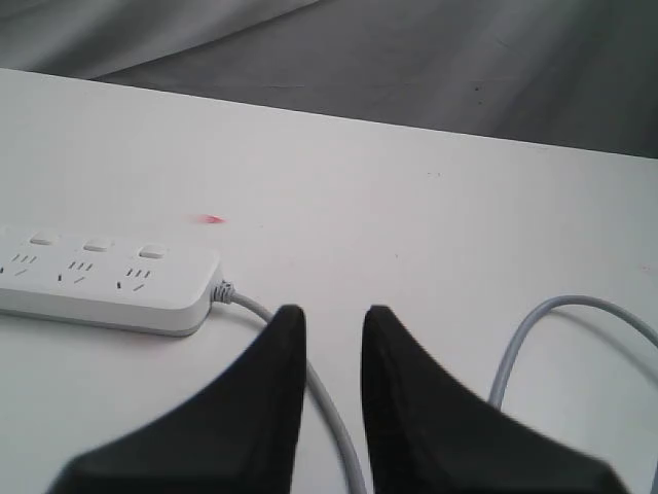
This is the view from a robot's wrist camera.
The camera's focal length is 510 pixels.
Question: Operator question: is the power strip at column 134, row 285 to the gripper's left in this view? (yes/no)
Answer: yes

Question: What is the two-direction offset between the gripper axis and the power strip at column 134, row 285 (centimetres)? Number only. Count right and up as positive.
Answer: (-13.2, -8.7)

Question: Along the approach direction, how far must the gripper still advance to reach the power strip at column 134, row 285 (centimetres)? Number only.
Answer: 21.4

